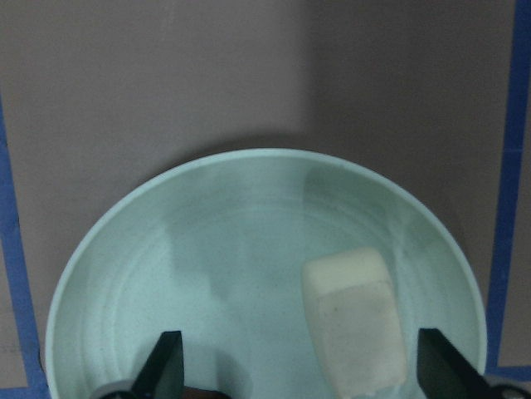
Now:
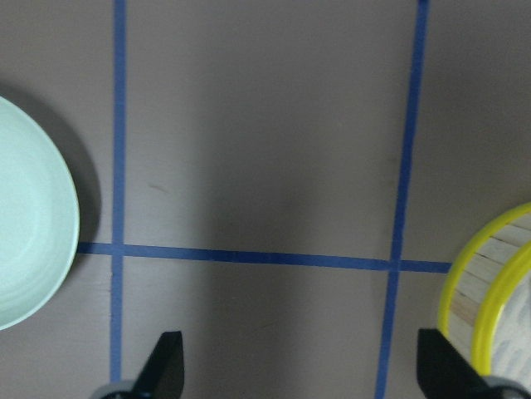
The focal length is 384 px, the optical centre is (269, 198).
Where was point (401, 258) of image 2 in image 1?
out of view
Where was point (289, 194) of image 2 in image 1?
out of view
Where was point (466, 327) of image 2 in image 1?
out of view
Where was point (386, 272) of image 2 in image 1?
out of view
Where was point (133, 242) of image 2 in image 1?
[513, 359]
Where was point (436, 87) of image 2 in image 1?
out of view
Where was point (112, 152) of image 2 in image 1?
[493, 228]
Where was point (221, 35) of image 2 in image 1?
out of view
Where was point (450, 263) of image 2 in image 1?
out of view
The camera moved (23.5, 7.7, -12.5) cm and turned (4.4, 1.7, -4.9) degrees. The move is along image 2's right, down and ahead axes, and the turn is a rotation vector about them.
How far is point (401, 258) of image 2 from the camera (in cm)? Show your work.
Same point in image 1: out of view, so can't triangulate
Depth by eye: about 34.2 cm
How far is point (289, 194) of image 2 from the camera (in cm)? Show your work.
Same point in image 1: out of view, so can't triangulate
Depth by eye: about 33.1 cm
